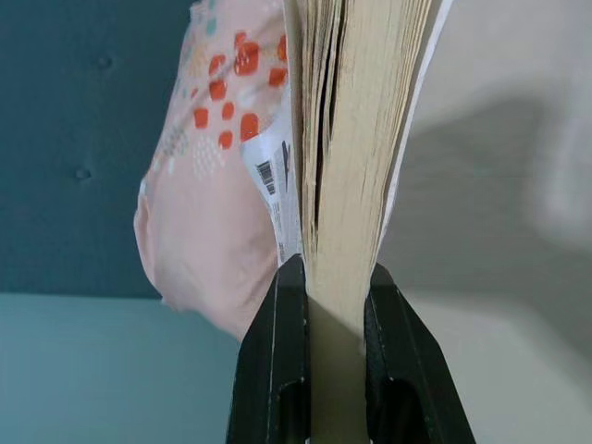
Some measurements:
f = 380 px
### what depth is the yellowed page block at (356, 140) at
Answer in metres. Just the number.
0.084

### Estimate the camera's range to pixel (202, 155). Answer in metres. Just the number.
0.482

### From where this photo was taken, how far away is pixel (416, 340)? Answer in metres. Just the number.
0.072

